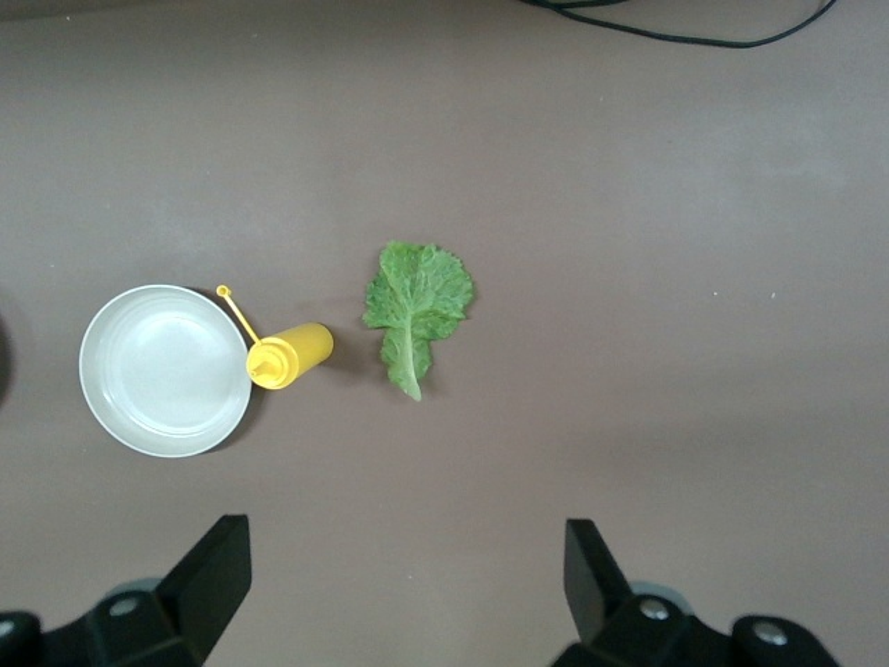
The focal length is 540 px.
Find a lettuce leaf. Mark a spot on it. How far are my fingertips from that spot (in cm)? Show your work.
Where the fingertips would meet: at (412, 531), depth ≈ 16.4 cm
Lettuce leaf: at (417, 299), depth ≈ 59.0 cm
Forward = object depth - fingertip depth = 59.0 - 16.4 = 42.6 cm
Right of the fingertips ≈ -2.3 cm
Down from the fingertips ≈ -10.0 cm
Straight-line distance = √(forward² + right² + down²) = √(42.6² + (-2.3)² + (-10.0)²) = 43.8 cm
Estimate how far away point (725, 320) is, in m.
0.602
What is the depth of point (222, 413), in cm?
62.2
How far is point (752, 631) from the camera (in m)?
0.097
